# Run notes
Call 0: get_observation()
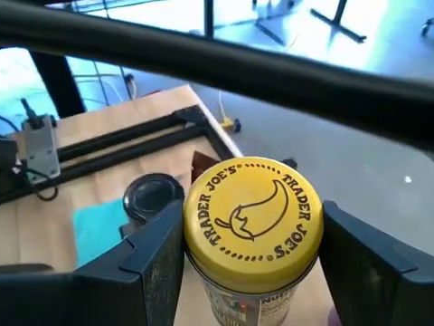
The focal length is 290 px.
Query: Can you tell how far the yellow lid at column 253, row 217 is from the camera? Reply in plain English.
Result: The camera is 9.3 cm from the yellow lid at column 253, row 217.
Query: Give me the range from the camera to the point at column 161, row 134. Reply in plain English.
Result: Depth: 60.9 cm.
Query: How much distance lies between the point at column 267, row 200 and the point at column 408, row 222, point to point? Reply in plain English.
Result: About 161.5 cm apart.
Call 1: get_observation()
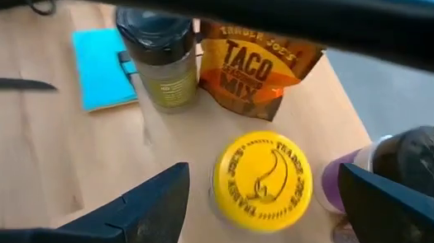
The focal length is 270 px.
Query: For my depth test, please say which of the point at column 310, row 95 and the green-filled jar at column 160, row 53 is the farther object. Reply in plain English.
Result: The point at column 310, row 95 is more distant.
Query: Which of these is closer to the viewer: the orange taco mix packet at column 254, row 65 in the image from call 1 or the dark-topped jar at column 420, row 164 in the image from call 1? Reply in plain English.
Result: The dark-topped jar is nearer.
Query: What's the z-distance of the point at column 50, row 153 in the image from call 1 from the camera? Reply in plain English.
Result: Its depth is about 37.6 cm.
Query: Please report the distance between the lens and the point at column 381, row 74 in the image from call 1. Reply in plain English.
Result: I'd say 138.7 cm.
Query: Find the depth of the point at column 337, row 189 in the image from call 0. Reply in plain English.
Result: About 153.8 cm.
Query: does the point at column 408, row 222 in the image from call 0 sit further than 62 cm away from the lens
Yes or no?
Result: Yes.
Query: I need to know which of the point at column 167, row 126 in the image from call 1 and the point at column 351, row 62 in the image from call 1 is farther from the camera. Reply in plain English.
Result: The point at column 351, row 62 in the image from call 1 is farther.
